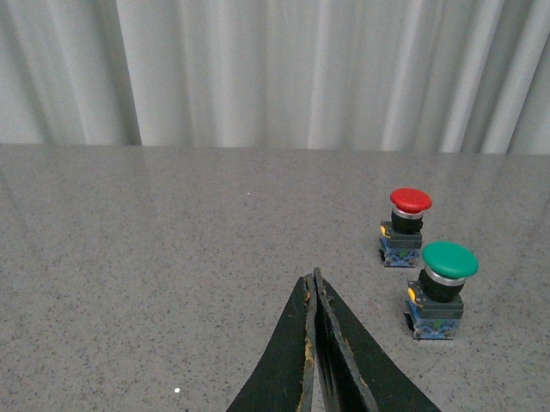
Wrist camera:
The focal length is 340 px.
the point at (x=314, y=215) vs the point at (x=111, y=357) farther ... the point at (x=314, y=215)
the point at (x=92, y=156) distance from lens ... 0.630 m
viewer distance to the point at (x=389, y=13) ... 0.558 m
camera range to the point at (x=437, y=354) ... 0.267 m
